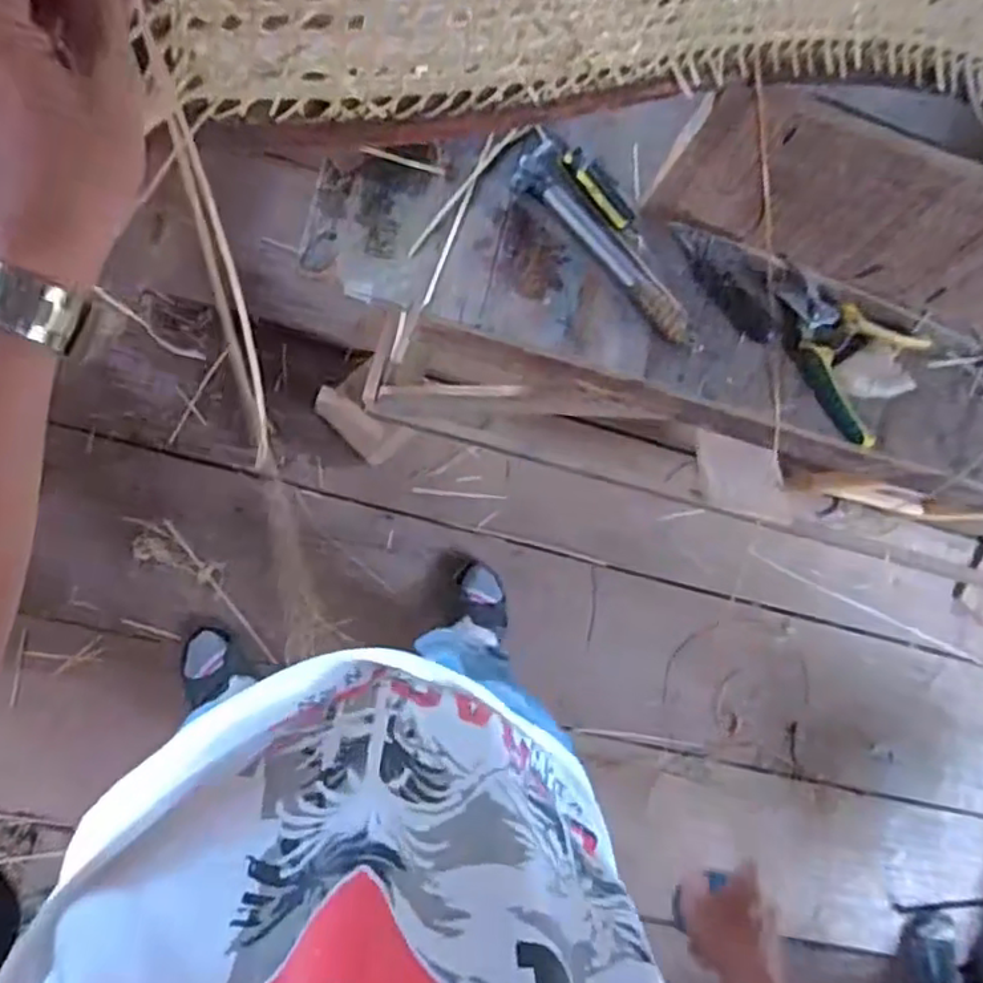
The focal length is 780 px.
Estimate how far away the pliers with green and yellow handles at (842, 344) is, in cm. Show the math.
Edges: (780, 295), (875, 446)
Real size ~ 17.7 cm
Size in pixels = sqrt((875 - 780)**2 + (446 - 295)**2) = 178 px
Depth = focal length * real size / size in pixels = 780 * 17.7 / 178 = 77.6 cm
